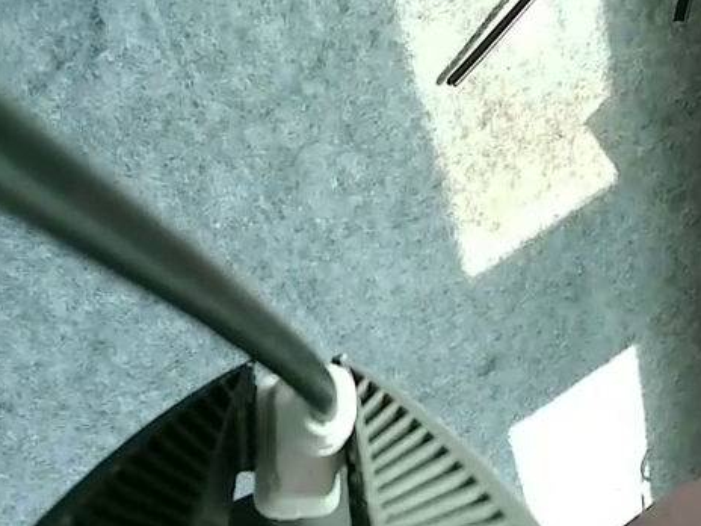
**Question:** Distance from camera: which is greater, the point at (600, 362) or the point at (216, 150)?
**Answer:** The point at (600, 362)

**Question:** What's the distance between the carpet near (3, 365) and the point at (408, 129)?
**Answer:** ~0.193 m

**Question:** Find the real distance, not the image one, between the point at (216, 150) and the point at (491, 514).
**Answer:** ~0.199 m

**Question:** What's the depth to the carpet near (3, 365)?
**Answer:** ~0.248 m

**Question:** how far away is the point at (574, 389) from the point at (153, 8)
**Answer:** ~0.386 m

